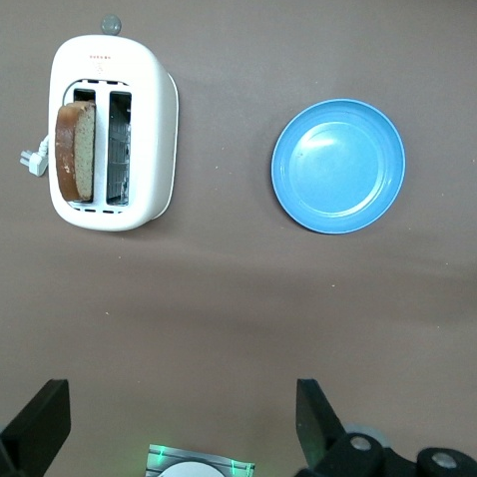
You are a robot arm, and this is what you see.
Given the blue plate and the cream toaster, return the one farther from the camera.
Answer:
Looks like the blue plate.
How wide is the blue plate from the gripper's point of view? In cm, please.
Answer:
I'd say 19.9 cm.
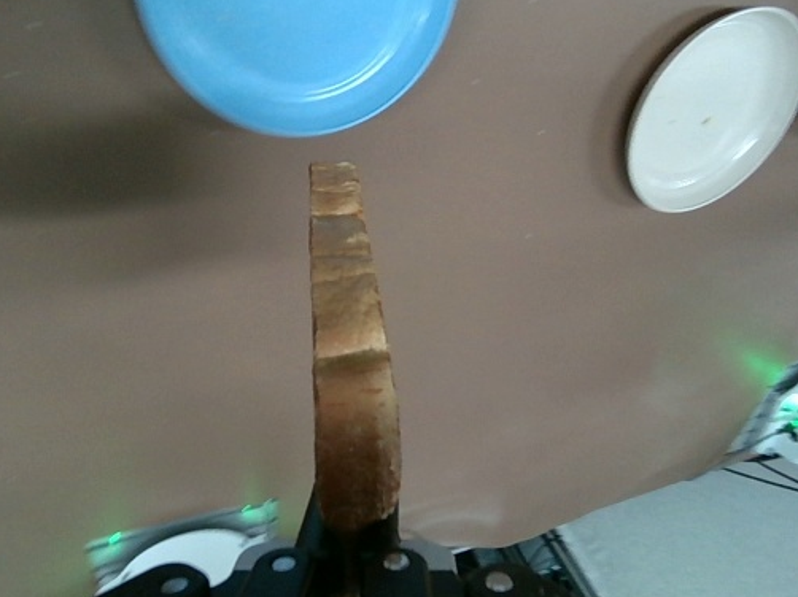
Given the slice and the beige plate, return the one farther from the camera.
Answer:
Looks like the beige plate.
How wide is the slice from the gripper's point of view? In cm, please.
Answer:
I'd say 1.4 cm.
